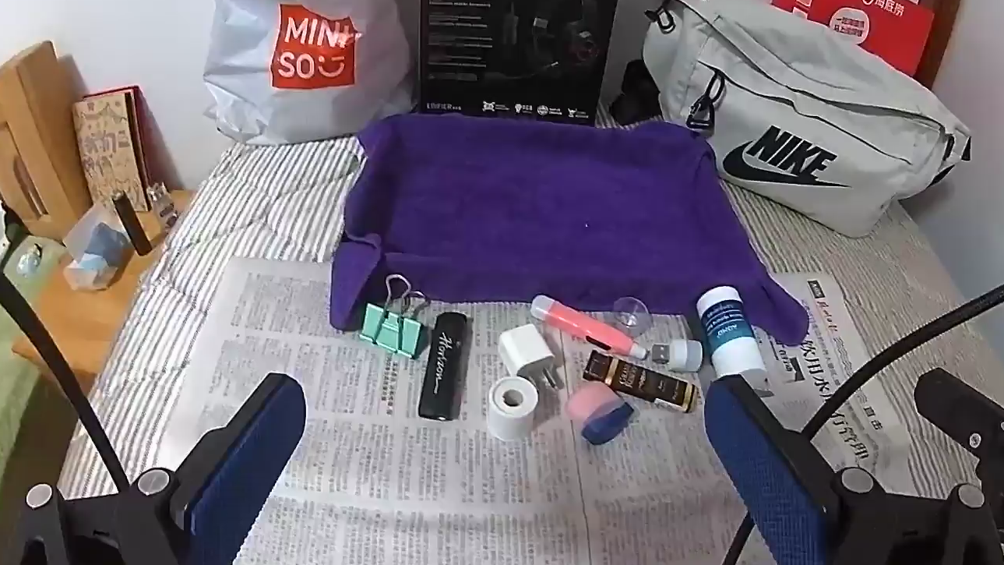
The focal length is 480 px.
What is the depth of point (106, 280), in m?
0.522
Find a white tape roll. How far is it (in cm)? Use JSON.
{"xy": [512, 398], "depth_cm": 27.5}
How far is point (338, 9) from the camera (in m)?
0.374
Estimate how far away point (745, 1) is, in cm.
42.5
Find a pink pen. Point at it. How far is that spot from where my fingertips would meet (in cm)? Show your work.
Where the fingertips would meet: pixel (504, 365), depth ≈ 13.1 cm
Pink pen: pixel (546, 310), depth ≈ 33.7 cm
Forward = object depth − fingertip depth = 33.7 − 13.1 = 20.6 cm
Right of the fingertips ≈ 2.9 cm
Down from the fingertips ≈ 1.5 cm
Straight-line distance = √(forward² + right² + down²) = √(20.6² + 2.9² + 1.5²) = 20.9 cm
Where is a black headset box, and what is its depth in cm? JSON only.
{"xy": [520, 4], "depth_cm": 45.9}
